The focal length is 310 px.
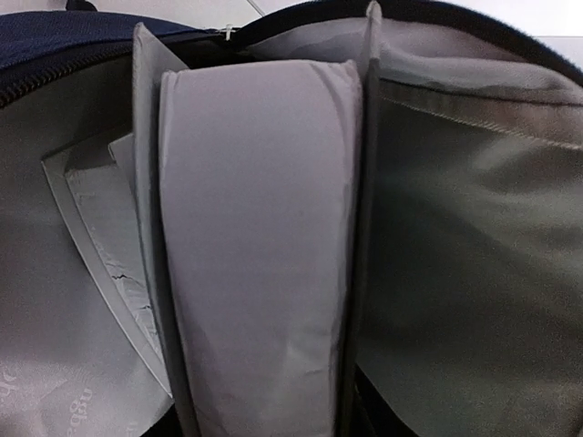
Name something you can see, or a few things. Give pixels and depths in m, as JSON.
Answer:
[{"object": "book", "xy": [259, 246], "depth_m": 0.062}]

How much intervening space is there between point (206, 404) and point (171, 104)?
0.223 ft

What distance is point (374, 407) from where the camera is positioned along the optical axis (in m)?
0.063

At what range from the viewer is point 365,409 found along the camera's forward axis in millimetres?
64

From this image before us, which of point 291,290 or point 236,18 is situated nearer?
point 291,290

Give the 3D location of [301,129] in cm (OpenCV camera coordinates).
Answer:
(0.3, -1.6, 5.9)

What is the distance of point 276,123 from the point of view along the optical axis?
5.9cm

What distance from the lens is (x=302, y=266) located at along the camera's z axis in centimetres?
6.2

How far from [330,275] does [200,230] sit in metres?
0.028

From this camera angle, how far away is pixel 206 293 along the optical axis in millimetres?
62

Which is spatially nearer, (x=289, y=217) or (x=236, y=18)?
(x=289, y=217)

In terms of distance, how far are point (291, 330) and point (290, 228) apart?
2.2 centimetres

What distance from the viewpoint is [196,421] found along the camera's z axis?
61 millimetres

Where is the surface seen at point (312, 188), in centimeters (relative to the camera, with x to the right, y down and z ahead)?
(0.6, -0.5, 6.1)

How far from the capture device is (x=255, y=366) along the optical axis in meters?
0.063

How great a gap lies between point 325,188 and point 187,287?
0.035 m

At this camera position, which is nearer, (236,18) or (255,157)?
(255,157)

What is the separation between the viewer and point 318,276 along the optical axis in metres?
0.062
